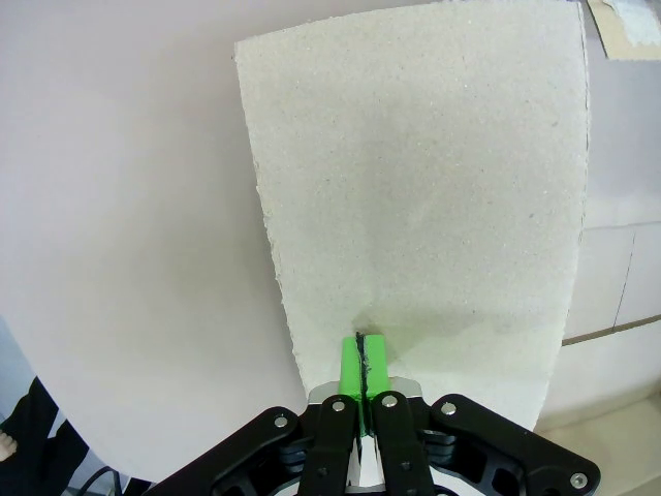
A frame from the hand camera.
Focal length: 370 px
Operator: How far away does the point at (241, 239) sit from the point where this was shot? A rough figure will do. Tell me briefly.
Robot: Roughly 24 cm from the viewpoint.
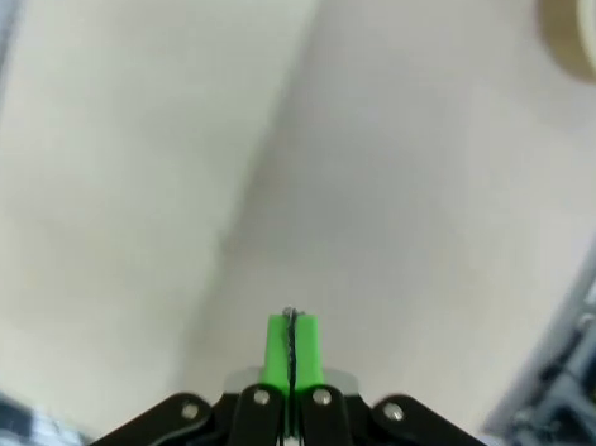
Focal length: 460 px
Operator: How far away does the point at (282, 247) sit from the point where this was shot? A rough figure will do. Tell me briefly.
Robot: Roughly 33 cm from the viewpoint.
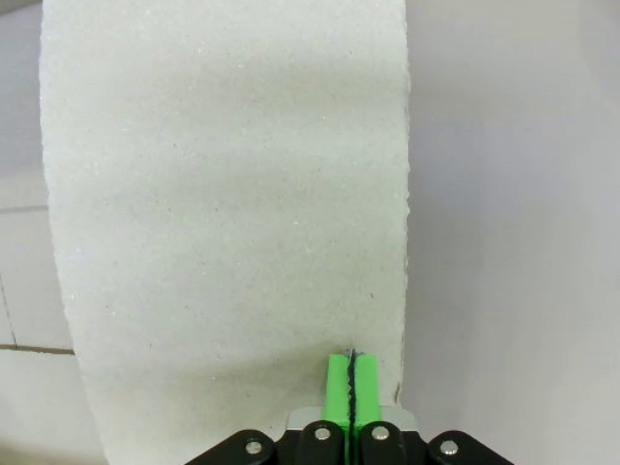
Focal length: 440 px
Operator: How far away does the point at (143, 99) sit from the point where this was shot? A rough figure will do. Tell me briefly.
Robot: Roughly 12 cm from the viewpoint.
